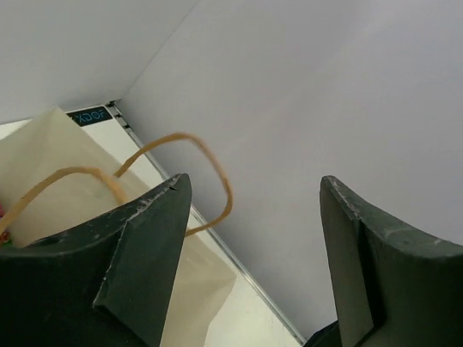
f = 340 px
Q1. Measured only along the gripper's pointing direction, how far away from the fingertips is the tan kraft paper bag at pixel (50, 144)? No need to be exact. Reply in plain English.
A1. In the gripper's forward direction, the gap from the tips to the tan kraft paper bag measures 103 mm.

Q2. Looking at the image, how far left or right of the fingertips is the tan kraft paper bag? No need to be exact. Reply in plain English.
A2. The left/right displacement of the tan kraft paper bag relative to the tool tip is 185 mm to the left.

